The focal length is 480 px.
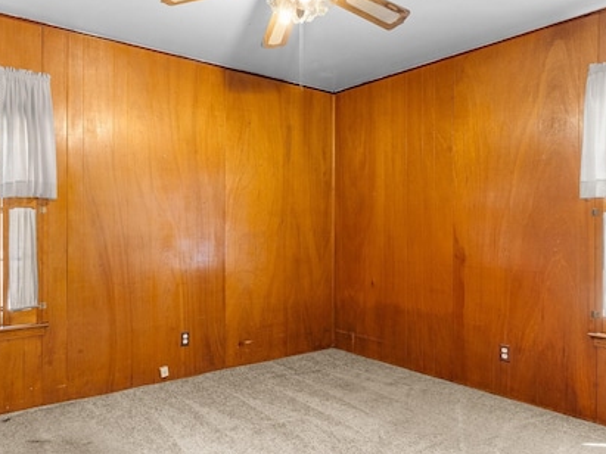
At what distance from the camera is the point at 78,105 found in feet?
11.3

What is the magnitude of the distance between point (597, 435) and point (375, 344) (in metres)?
1.95

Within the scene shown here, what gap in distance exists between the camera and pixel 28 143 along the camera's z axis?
3.14m

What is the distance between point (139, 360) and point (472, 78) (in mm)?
3521

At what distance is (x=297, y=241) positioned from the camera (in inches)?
194

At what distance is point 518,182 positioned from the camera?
12.6 ft

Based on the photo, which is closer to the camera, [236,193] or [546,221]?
[546,221]

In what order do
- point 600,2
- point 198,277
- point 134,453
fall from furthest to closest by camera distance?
1. point 198,277
2. point 600,2
3. point 134,453

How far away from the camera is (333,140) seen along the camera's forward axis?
5.24 meters

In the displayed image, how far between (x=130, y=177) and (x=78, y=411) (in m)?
1.76

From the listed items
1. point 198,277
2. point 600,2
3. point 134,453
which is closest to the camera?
point 134,453

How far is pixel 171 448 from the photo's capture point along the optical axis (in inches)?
109

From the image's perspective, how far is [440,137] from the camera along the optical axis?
4306 millimetres

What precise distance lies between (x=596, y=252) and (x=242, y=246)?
2700 millimetres

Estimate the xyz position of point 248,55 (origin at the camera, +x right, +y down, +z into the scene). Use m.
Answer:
(-0.46, -1.44, 4.02)

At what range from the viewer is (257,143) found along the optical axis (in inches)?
181

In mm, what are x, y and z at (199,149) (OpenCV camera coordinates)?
(-912, -680, 4172)

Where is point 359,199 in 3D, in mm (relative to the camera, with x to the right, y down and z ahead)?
(547, -277, 4971)

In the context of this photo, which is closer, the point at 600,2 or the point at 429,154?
the point at 600,2

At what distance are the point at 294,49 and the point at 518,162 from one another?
1946mm

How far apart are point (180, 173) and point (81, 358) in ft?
5.47

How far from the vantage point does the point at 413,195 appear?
4.50 metres
